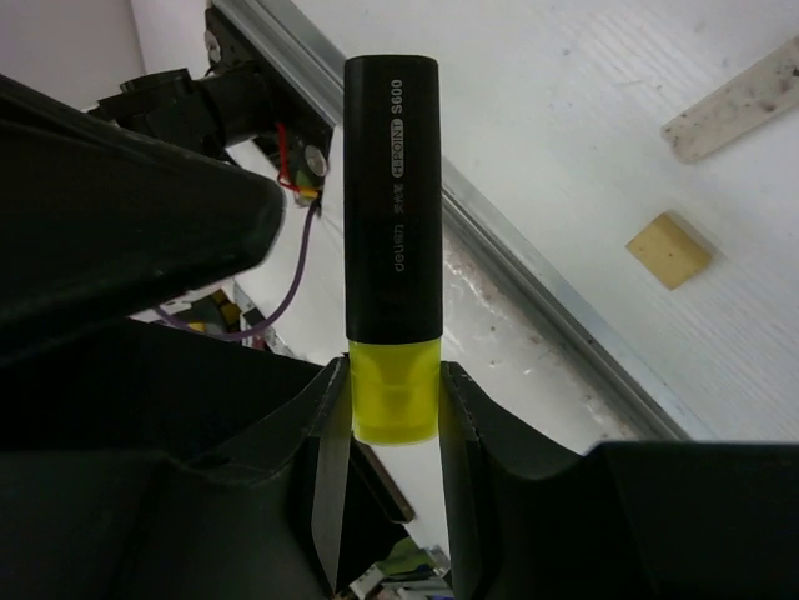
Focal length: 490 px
Query: Going by the picture, should the beige eraser be shifted left or right to make it more off-centre?
Result: right
Query: To push the beige eraser off the farther of the photo's left and right edges, which side of it do I poke, left or right?
Result: right
